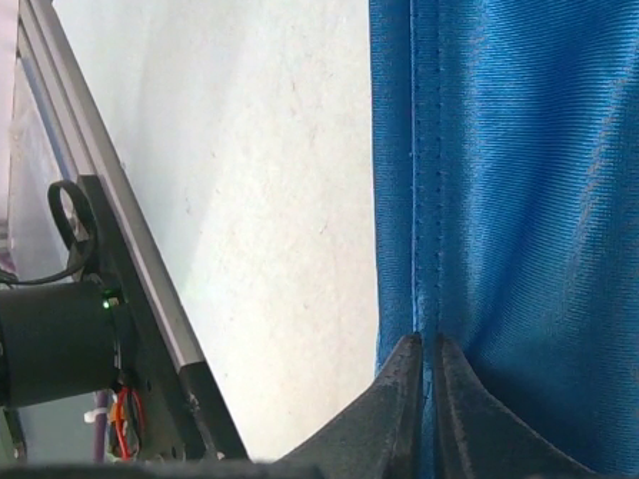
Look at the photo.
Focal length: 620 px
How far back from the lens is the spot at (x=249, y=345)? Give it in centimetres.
26.0 cm
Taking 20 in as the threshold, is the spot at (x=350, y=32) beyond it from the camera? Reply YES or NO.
NO
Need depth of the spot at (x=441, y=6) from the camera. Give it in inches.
5.3 in
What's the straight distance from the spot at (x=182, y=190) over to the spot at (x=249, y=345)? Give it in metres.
0.087 m
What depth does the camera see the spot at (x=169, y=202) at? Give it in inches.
12.5 in
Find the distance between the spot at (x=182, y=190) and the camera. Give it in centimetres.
30.5 cm
